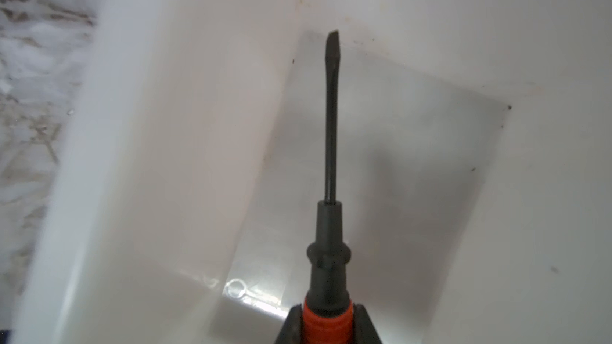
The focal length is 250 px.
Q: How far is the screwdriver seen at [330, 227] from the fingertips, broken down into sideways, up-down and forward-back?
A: right: 0.0 inches, then up: 1.5 inches, then forward: 0.2 inches
